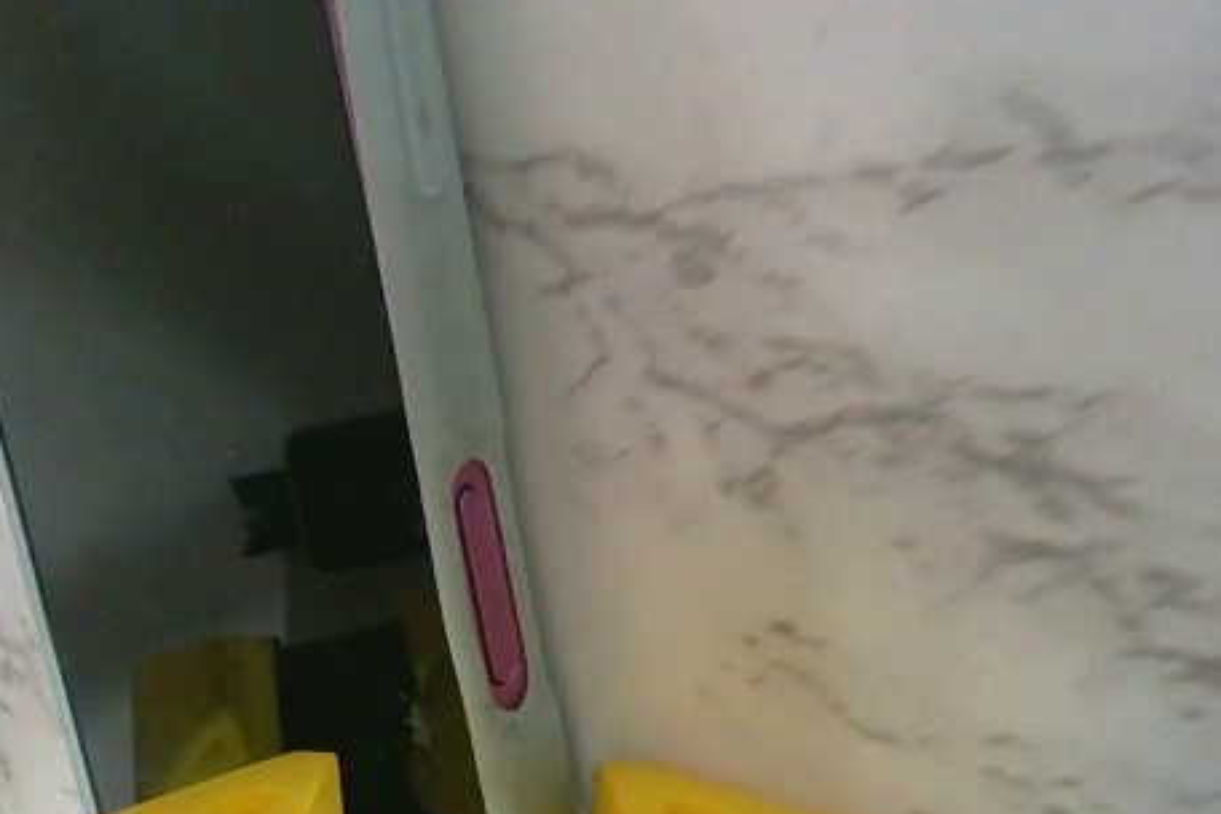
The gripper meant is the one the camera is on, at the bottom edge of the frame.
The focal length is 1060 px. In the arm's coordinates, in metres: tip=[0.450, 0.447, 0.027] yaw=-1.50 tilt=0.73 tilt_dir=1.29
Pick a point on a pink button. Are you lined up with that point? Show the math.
Pink button: at (491, 619)
Spot straight below the gripper: (469, 811)
Gap right in the image ≈ 0.002 m
Gap up in the image ≈ 0.019 m
Image right, in the arm's axes = (cos(yaw), sin(yaw)) = (cos(-1.50), sin(-1.50)) = (0.071, -0.997)
Image up, in the arm's axes = (-sin(yaw), cos(yaw)) = (0.997, 0.071)
Move = gap right × image right + gap up × image up = 0.002 × (0.071, -0.997) + 0.019 × (0.997, 0.071) = (0.019, -0.001) m
New position = tip + move = (0.450, 0.447) + (0.019, -0.001) = (0.469, 0.446) m
Distance to move = √(0.019² + (-0.001)²) = 0.019 m
Lined up (within 0.02 m)? 0.019 < 0.02, so yes
